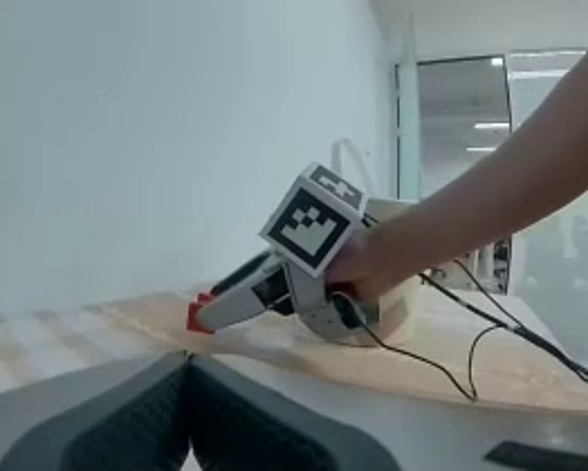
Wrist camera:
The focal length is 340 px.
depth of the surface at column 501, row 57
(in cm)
247.7 centimetres.
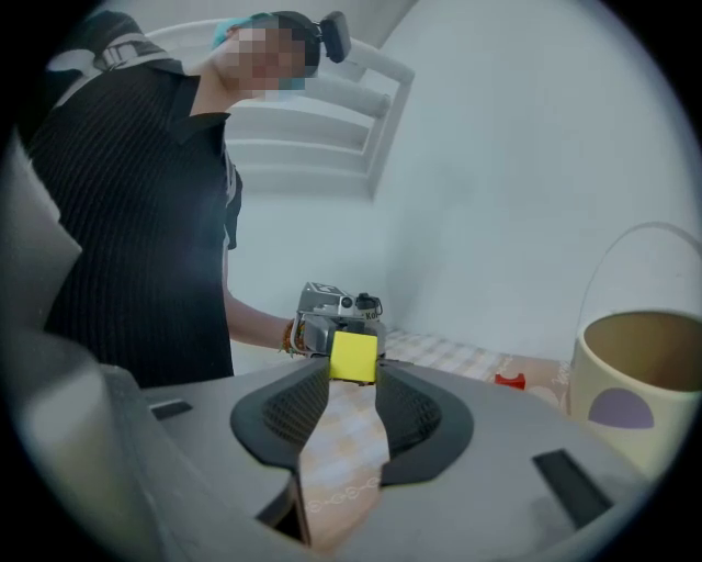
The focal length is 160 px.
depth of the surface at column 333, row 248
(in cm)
77.8 centimetres.
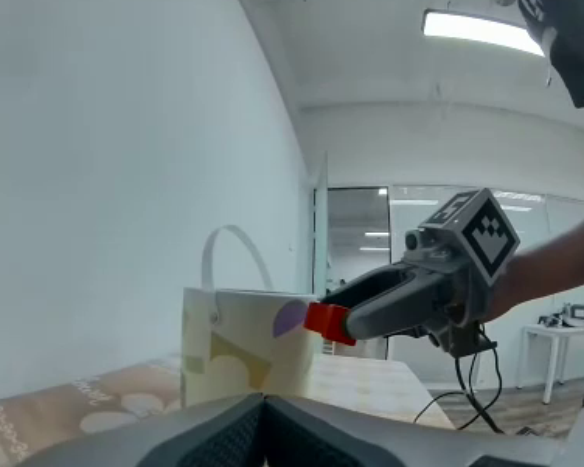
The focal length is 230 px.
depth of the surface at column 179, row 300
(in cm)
56.8 centimetres.
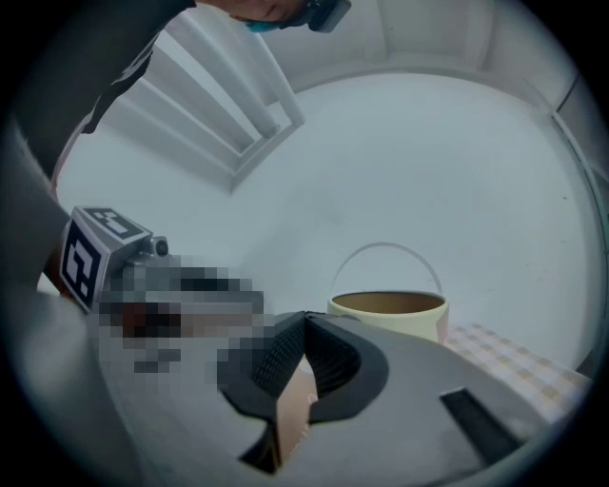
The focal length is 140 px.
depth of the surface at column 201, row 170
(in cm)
69.3 centimetres.
